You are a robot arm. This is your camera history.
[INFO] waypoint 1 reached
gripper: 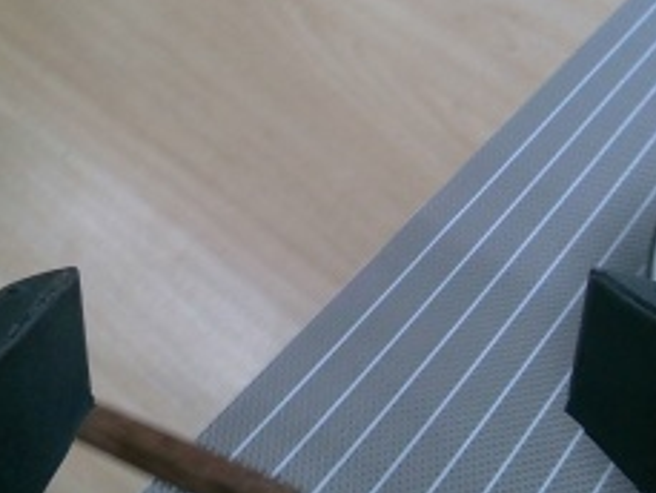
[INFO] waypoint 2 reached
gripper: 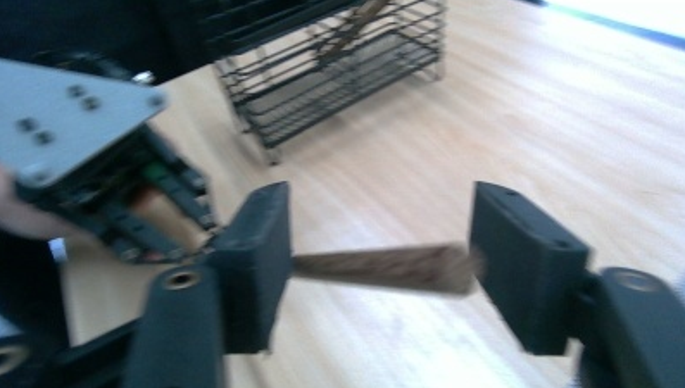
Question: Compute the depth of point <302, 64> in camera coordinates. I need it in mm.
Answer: About 453 mm.

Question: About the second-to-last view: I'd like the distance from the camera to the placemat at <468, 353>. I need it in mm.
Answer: About 216 mm.

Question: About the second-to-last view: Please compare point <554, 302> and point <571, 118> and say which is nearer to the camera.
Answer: Point <554, 302>.

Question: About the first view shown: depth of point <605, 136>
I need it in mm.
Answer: About 276 mm.

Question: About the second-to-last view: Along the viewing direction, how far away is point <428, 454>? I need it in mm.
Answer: About 196 mm.

